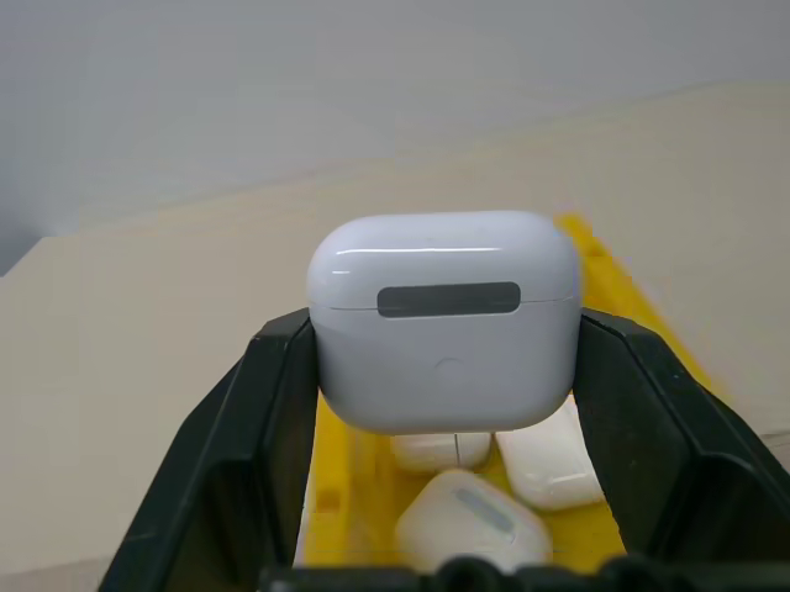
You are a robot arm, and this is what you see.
the white case physical width - 0.046 m
measured depth of the white case - 0.082 m
